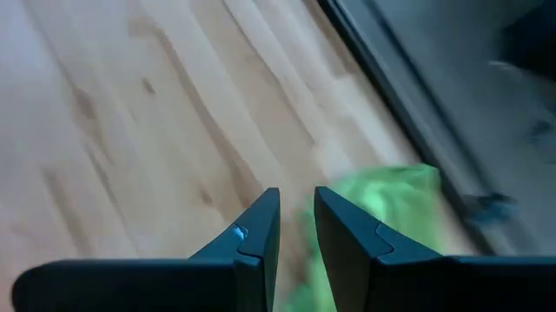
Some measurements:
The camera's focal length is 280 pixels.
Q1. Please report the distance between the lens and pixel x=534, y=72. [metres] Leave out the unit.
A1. 1.897

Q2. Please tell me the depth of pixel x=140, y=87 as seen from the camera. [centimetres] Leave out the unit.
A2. 32.3

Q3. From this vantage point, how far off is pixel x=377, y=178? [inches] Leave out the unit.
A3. 14.3

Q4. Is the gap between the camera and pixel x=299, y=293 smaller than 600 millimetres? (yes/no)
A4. yes

